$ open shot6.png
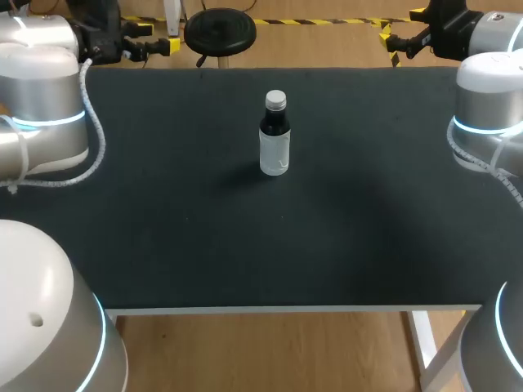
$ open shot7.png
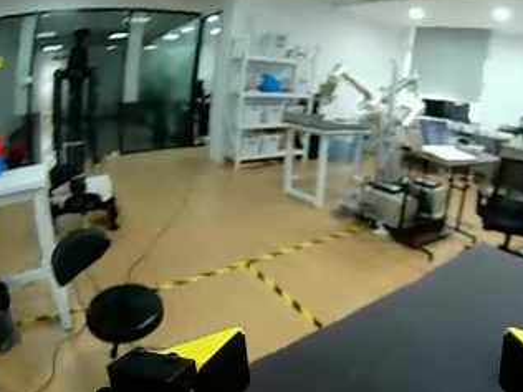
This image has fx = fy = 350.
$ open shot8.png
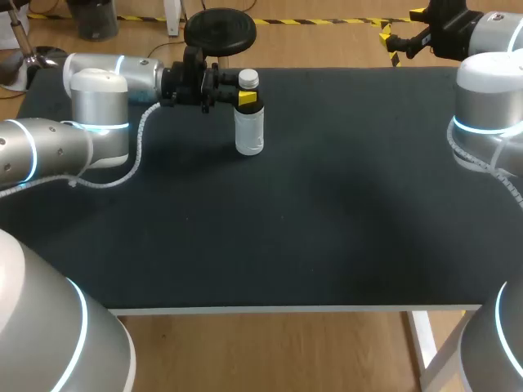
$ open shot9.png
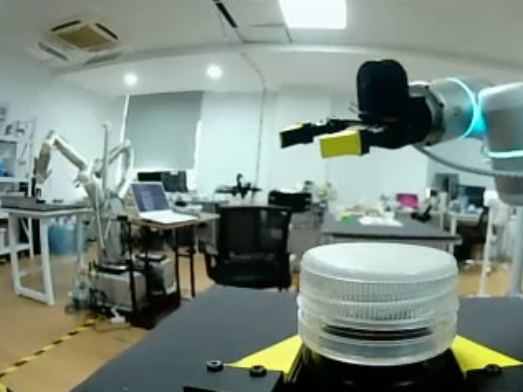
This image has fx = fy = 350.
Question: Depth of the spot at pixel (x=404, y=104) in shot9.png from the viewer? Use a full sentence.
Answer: The picture puts the spot at pixel (x=404, y=104) in shot9.png at a depth of 38 centimeters.

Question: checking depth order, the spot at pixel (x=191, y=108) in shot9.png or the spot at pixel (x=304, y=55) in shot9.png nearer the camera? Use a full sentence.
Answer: From the camera's viewpoint, the closer of the spot at pixel (x=191, y=108) in shot9.png and the spot at pixel (x=304, y=55) in shot9.png is the spot at pixel (x=304, y=55) in shot9.png.

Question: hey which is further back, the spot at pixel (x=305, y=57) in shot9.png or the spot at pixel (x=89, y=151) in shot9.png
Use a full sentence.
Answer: Comparing how far the spot at pixel (x=305, y=57) in shot9.png and the spot at pixel (x=89, y=151) in shot9.png are from the camera, the farther is the spot at pixel (x=89, y=151) in shot9.png.

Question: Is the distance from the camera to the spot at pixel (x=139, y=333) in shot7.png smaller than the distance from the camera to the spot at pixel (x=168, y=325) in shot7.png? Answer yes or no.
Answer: Yes

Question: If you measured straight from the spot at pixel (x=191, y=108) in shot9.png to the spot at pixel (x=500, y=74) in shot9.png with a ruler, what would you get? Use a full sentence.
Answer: distance from the spot at pixel (x=191, y=108) in shot9.png to the spot at pixel (x=500, y=74) in shot9.png is roughly 411 centimeters

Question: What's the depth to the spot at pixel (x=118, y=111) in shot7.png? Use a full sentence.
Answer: The depth of the spot at pixel (x=118, y=111) in shot7.png is 501 centimeters.

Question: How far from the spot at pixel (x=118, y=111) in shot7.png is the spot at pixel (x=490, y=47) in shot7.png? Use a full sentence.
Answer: The straight-line distance between the spot at pixel (x=490, y=47) in shot7.png and the spot at pixel (x=118, y=111) in shot7.png is 551 centimeters.

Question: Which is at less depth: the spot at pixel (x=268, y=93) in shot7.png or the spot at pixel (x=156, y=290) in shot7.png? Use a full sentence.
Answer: Of the spot at pixel (x=268, y=93) in shot7.png and the spot at pixel (x=156, y=290) in shot7.png, the camera is closer to the spot at pixel (x=156, y=290) in shot7.png.

